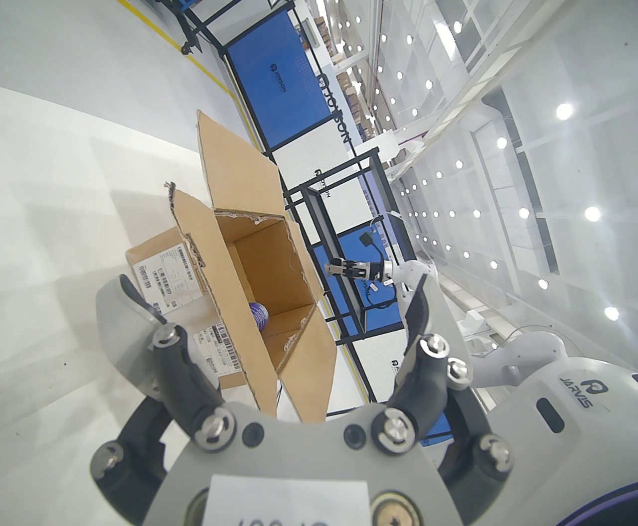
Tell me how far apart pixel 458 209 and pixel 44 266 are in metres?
6.675

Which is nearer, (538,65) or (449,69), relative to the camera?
(538,65)

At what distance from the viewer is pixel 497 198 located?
439.5 centimetres

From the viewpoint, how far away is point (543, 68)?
9.922 feet

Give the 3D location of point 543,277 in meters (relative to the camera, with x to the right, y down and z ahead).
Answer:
(4.422, 0.178, 4.168)

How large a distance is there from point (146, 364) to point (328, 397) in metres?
0.393

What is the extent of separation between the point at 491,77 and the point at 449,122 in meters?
1.012

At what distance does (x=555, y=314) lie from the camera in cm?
412.1

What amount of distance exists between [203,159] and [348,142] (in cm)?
317.1

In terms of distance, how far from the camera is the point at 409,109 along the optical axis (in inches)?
206.30

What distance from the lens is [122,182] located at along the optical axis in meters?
0.371

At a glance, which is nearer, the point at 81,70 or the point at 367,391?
the point at 81,70

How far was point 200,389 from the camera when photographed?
69mm

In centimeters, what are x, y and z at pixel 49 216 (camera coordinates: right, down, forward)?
(-30.0, -5.9, 25.9)

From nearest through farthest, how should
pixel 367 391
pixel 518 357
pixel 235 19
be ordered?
pixel 518 357 < pixel 235 19 < pixel 367 391

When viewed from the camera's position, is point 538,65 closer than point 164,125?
No

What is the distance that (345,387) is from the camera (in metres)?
3.081

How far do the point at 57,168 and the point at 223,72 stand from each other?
3651mm

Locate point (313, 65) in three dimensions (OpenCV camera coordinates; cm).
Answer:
(11.2, -256.4, 291.1)

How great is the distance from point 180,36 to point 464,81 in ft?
14.284

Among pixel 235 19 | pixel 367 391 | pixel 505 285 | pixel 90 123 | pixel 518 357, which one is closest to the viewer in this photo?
pixel 90 123

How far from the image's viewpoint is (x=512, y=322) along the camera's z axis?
484.0cm

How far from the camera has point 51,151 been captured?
0.914ft
